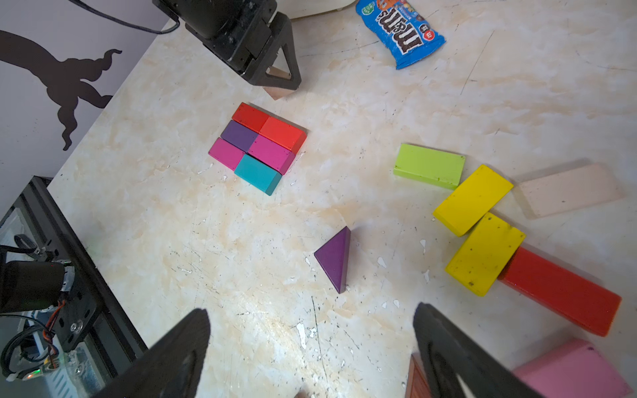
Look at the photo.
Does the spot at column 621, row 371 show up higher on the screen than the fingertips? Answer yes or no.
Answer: No.
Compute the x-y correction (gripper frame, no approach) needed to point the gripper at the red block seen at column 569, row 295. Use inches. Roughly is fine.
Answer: Move the gripper 7 in to the right and 2 in down.
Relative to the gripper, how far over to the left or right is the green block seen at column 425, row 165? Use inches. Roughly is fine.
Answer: Estimate: 4 in to the right.
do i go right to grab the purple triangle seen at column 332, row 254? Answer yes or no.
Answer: Yes.
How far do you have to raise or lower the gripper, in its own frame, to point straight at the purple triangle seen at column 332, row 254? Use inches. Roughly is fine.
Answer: Go 2 in down.
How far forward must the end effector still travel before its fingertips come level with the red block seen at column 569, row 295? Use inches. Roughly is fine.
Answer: Looks like 2 in.
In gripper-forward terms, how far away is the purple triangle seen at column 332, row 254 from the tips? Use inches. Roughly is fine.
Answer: About 4 in, forward only.
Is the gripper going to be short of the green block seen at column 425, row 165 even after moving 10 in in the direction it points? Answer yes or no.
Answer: No.
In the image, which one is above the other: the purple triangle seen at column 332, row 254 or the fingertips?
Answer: The purple triangle seen at column 332, row 254 appears above the fingertips in the image.
